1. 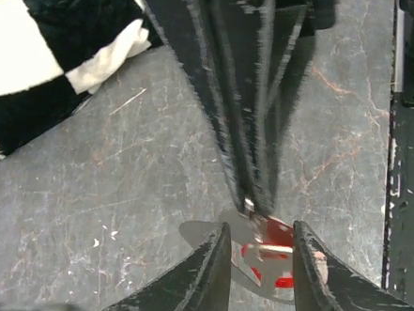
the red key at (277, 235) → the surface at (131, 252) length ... 38 cm
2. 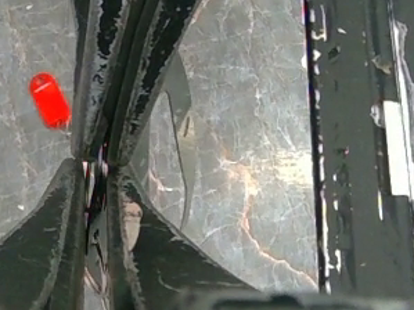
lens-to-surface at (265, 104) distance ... 46 cm
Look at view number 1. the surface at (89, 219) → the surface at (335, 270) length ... 50 cm
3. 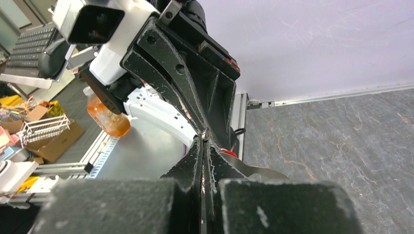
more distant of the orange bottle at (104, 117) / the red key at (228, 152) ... the orange bottle
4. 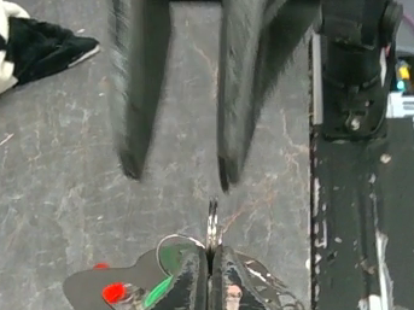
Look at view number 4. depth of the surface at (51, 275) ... 53 cm
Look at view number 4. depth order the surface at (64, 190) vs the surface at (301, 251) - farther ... the surface at (64, 190)
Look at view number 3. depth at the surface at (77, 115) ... 291 cm
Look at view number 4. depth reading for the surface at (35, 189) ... 60 cm
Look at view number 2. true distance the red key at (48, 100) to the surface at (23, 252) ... 38 cm
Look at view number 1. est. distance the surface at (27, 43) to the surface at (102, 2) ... 12 cm
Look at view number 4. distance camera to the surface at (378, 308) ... 46 cm
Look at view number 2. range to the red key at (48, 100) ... 45 cm
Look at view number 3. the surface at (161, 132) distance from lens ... 73 cm
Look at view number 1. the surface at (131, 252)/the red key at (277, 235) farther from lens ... the surface at (131, 252)
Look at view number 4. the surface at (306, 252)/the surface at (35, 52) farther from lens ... the surface at (35, 52)
